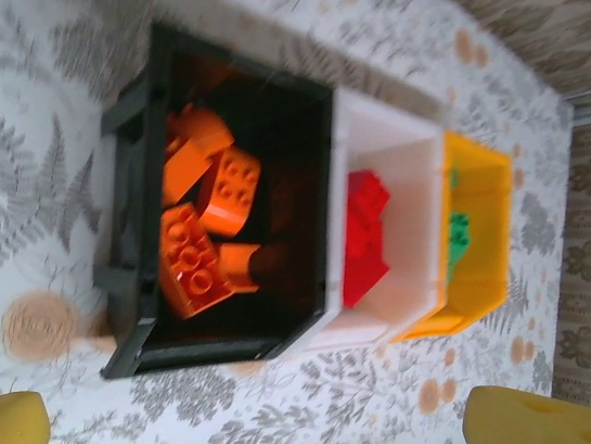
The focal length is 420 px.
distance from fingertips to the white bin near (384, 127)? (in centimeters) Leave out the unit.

26.4

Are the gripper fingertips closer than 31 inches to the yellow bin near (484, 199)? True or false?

True.

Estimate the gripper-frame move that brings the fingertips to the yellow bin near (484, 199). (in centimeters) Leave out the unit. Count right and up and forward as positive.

22.6, -5.8, 32.0

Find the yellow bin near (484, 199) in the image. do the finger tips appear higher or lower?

Lower.

